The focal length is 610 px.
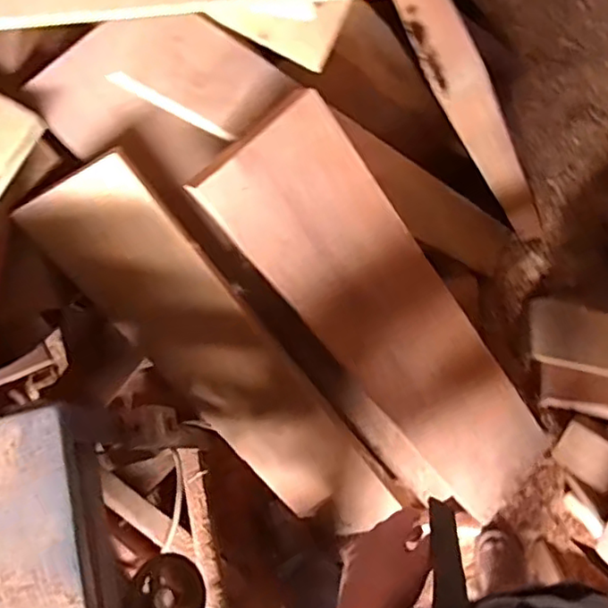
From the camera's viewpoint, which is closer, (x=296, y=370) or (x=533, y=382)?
(x=296, y=370)

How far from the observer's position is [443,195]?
1198 millimetres

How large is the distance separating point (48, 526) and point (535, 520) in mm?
979

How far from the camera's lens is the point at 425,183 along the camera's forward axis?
3.766 ft

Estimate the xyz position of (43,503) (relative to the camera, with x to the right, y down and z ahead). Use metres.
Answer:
(-0.267, 0.211, 0.686)

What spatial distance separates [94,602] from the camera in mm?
682

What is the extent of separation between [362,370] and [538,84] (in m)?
0.89

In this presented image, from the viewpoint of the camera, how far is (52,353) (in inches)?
56.80

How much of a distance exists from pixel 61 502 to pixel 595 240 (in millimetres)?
1225

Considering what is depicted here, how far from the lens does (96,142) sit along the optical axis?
36.37 inches

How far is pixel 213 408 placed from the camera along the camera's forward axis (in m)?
1.13

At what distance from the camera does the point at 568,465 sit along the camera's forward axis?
1.20 meters

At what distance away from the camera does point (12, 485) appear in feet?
2.29

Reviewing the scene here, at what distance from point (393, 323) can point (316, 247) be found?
0.654ft

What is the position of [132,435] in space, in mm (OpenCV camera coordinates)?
(-242, 194, 939)

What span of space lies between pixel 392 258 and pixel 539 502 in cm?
67.2

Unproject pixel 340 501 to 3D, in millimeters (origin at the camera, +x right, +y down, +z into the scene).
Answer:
(83, 396, 1228)

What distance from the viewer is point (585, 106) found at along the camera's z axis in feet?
4.42

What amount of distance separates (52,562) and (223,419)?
49.7 centimetres
